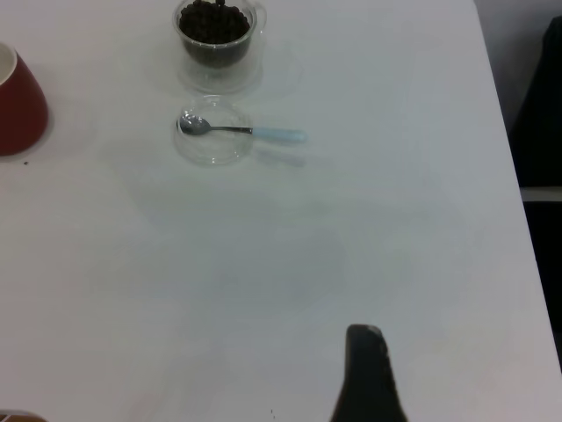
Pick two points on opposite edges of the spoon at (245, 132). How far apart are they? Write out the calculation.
Physical span ≈ 13.9 cm
Endpoints: (177, 122), (304, 141)
Apparent span = √((304 - 177)² + (141 - 122)²) = 128 px
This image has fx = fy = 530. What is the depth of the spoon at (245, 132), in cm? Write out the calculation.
Depth = focal length · physical span / apparent span = 530 · 13.9 / 128 = 57.6 cm
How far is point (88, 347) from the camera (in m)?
0.457
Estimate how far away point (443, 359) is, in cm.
46.7
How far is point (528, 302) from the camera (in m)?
0.498
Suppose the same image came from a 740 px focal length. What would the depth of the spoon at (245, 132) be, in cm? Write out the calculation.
Depth = focal length · physical span / apparent span = 740 · 13.9 / 128 = 80.4 cm
